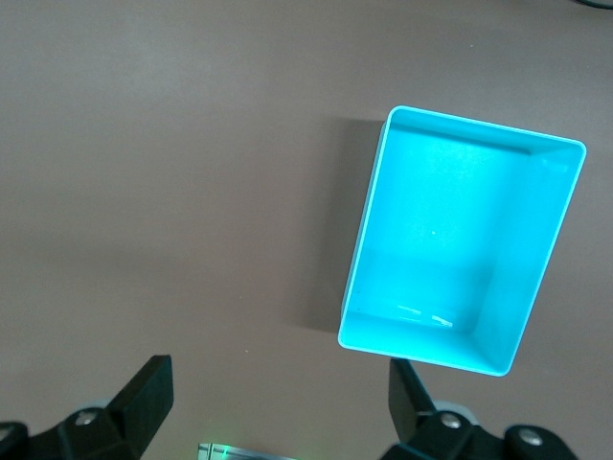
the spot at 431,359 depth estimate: 503 mm
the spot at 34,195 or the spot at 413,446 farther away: the spot at 34,195
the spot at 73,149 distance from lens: 561 mm
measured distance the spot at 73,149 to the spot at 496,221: 653 mm
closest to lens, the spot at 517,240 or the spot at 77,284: the spot at 517,240
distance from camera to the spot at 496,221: 558 mm
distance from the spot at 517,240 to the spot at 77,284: 694 mm
